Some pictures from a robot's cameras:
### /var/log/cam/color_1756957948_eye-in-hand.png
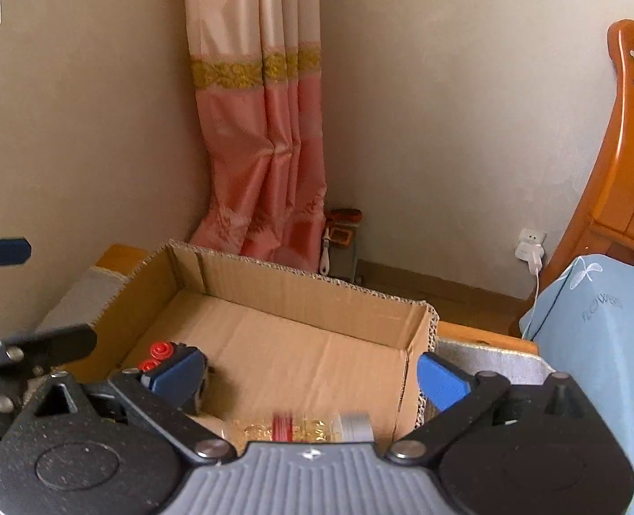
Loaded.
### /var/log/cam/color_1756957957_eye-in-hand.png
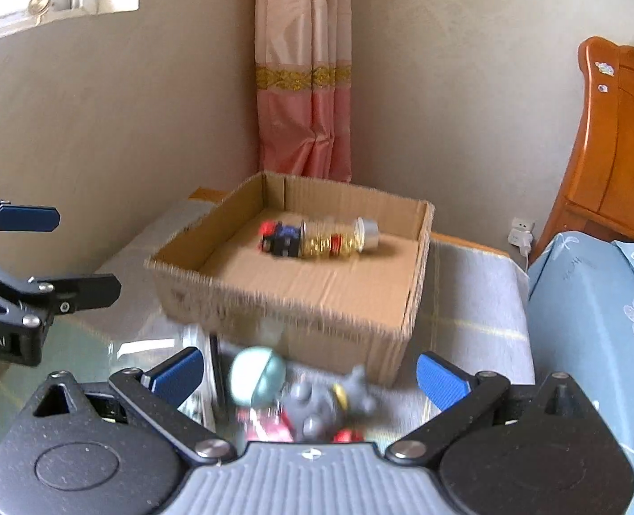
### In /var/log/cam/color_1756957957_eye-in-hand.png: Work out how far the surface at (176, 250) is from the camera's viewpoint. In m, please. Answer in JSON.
{"answer_m": 0.326}

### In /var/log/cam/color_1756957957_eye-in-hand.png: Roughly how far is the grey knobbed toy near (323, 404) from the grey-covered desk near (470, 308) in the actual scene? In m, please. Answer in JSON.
{"answer_m": 0.234}

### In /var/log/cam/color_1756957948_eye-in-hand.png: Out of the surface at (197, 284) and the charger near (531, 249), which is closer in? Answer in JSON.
{"answer": "surface at (197, 284)"}

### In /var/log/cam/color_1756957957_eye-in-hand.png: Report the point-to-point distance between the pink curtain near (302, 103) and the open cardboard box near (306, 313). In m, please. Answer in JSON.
{"answer_m": 0.606}

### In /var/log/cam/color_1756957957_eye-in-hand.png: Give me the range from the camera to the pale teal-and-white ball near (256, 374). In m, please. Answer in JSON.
{"answer_m": 0.262}

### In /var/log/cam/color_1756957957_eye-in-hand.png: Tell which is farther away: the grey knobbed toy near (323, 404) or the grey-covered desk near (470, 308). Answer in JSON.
{"answer": "grey-covered desk"}

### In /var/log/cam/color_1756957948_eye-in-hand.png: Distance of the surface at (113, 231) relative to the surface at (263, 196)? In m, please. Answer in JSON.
{"answer_m": 0.293}

